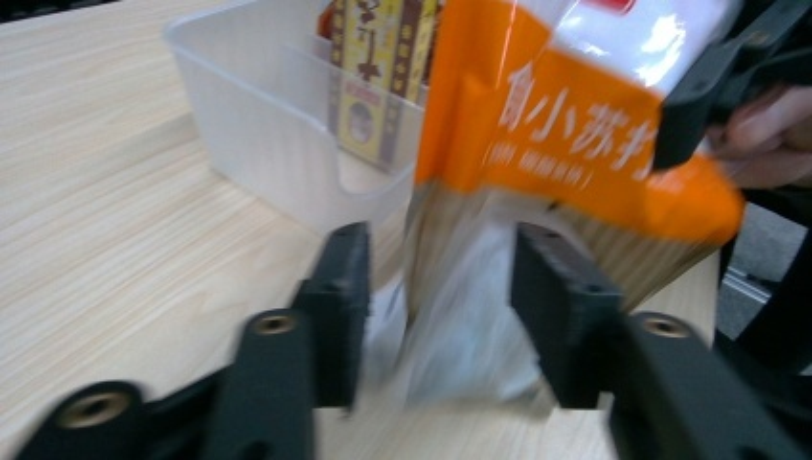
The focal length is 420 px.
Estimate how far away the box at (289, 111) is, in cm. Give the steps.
True size: about 10.3 cm
Endpoints: (225, 174), (335, 67)
Apparent size = sqrt((335 - 225)^2 + (174 - 67)^2) = 153 px
Distance from the camera = focal length * true size / apparent size = 420 * 10.3 / 153 = 28.3 cm
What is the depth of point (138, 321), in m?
0.20
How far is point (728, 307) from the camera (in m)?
1.18
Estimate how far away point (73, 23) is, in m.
0.38
